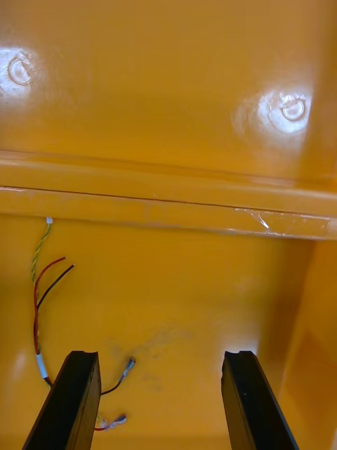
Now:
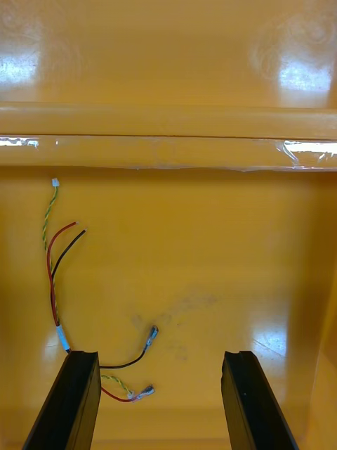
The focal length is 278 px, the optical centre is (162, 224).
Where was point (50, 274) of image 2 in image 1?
[36, 304]
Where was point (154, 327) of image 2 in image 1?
[131, 358]
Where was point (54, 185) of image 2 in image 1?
[48, 222]
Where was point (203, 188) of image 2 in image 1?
[186, 233]
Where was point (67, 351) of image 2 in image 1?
[45, 378]
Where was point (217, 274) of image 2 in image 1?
[193, 312]
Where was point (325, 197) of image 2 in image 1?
[293, 249]
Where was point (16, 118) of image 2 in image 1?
[25, 174]
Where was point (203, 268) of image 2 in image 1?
[181, 306]
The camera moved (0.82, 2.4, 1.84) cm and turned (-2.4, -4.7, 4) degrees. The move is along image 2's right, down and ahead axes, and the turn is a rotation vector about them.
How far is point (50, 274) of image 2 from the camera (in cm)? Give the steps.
In image 1: (36, 304)
Lens distortion: small
Corrected for the turn = (36, 304) rotated by (2.4, 4.7, -4) degrees = (69, 297)
Shift in y = 297 − 274 = 23 px
Pixels from centre = 297 − 224 = 73 px
Depth = (focal length × move down − pixels from centre × move ahead) ÷ shift = (278 × 2.4 − 73 × 1.84) ÷ 23 = (667.2 − 134.32) ÷ 23 = 532.88 ÷ 23 = 23.2 cm
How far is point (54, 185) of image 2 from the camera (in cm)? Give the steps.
In image 1: (48, 222)
Lens distortion: small
Corrected for the turn = (48, 222) rotated by (2.4, 4.7, -4) degrees = (73, 218)
Shift in y = 218 − 185 = 33 px
Pixels from centre = 218 − 224 = -6 px
Depth = (focal length × move down − pixels from centre × move ahead) ÷ shift = (278 × 2.4 − (-6) × 1.84) ÷ 33 = (667.2 − (-11.04)) ÷ 33 = 678.24 ÷ 33 = 20.6 cm
